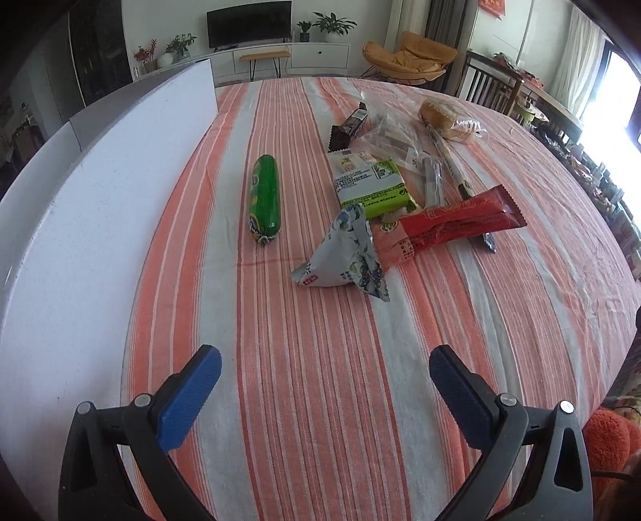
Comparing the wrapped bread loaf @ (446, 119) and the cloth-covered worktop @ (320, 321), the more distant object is the wrapped bread loaf.
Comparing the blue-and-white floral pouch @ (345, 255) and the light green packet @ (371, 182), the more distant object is the light green packet.
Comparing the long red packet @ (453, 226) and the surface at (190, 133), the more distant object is the surface at (190, 133).
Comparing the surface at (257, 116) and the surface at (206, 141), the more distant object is the surface at (257, 116).
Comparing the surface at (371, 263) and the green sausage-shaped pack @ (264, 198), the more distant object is the green sausage-shaped pack @ (264, 198).
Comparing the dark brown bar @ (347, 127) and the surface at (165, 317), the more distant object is the dark brown bar @ (347, 127).
